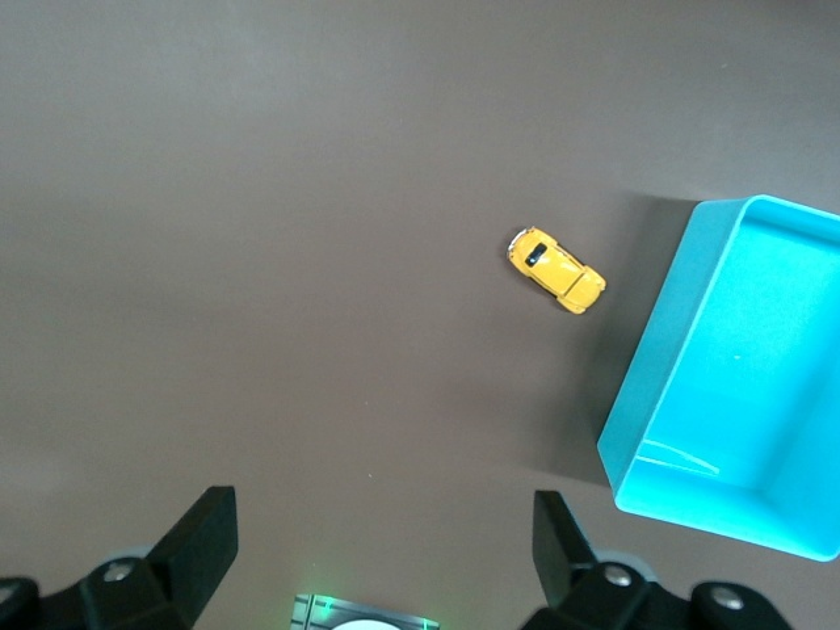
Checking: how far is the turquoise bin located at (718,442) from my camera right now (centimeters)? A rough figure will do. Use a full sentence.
The camera is separated from the turquoise bin located at (718,442) by 59 centimeters.
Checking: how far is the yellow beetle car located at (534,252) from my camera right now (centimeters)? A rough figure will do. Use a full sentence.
The camera is separated from the yellow beetle car located at (534,252) by 51 centimeters.
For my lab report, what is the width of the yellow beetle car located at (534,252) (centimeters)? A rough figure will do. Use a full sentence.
The width of the yellow beetle car located at (534,252) is 4 centimeters.
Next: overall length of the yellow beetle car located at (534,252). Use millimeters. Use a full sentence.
Judging from the image, the yellow beetle car located at (534,252) is about 105 millimeters long.
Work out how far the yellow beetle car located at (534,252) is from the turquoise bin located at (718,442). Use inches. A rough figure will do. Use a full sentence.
Going straight from the yellow beetle car located at (534,252) to the turquoise bin located at (718,442) covers 13 inches.
